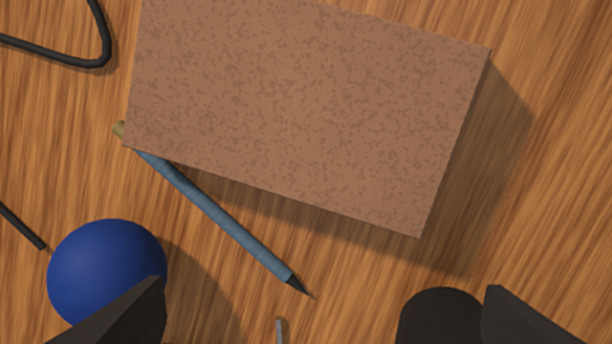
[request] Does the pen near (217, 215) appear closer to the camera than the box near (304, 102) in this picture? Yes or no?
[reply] No.
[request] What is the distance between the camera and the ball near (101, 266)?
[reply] 21.5 centimetres.
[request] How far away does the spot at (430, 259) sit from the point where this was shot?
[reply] 23.7 centimetres.
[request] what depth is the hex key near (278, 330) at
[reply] 26.0 centimetres.
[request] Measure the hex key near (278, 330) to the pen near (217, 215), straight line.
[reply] 7.3 centimetres.
